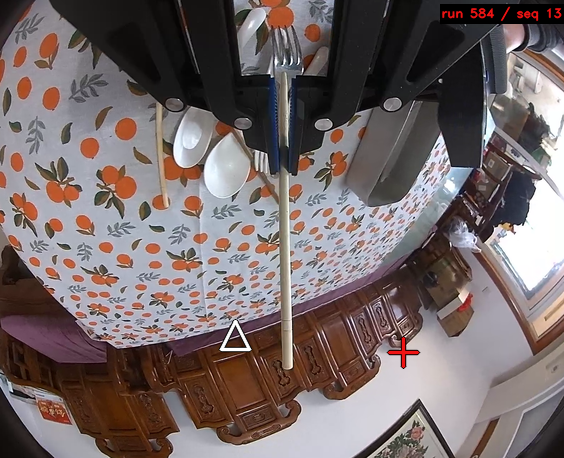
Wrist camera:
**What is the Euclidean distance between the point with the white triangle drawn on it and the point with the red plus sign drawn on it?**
142.0 centimetres

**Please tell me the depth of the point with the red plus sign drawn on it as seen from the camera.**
145.5 centimetres

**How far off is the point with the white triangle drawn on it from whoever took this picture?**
105.8 centimetres

